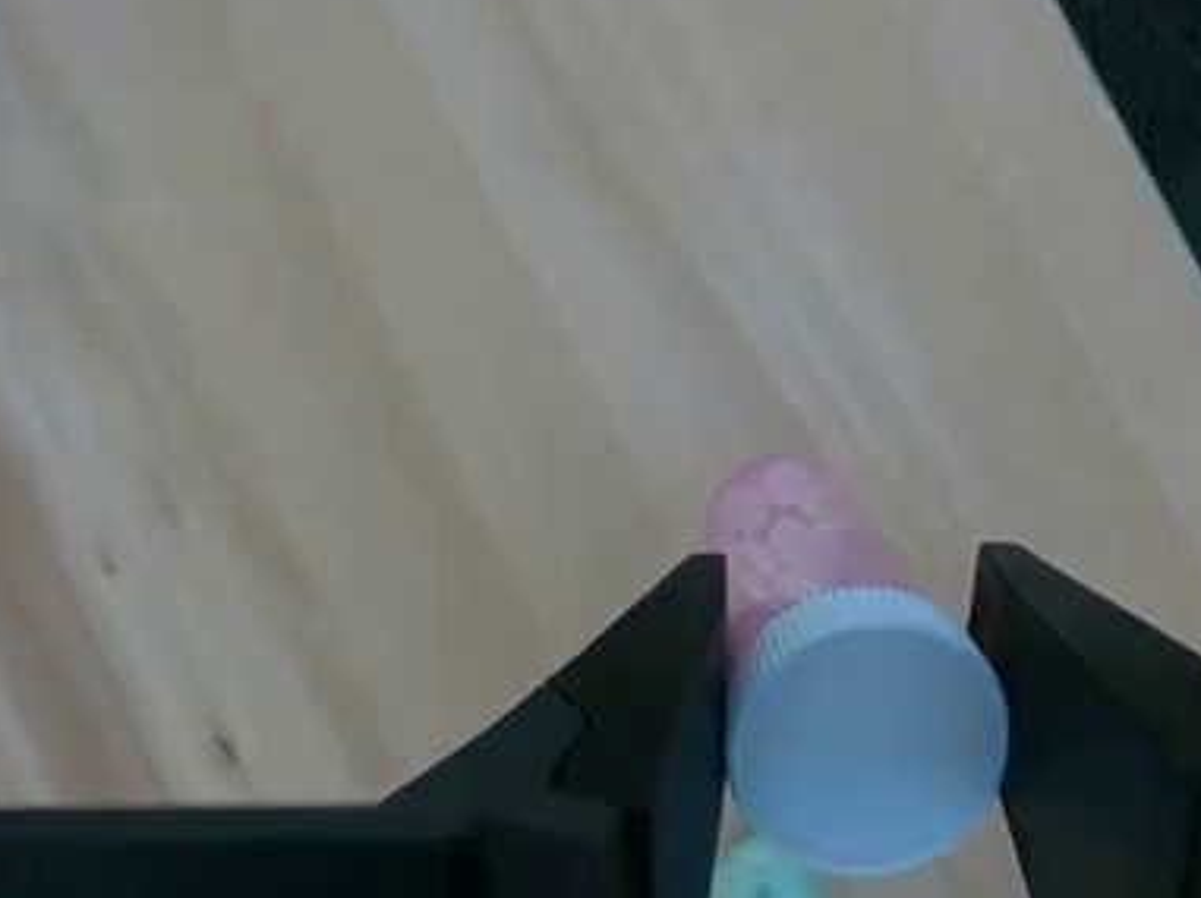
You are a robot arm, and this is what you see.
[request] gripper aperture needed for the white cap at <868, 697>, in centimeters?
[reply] About 2.4 centimeters across.
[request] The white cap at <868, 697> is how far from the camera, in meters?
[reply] I'd estimate 0.088 meters.
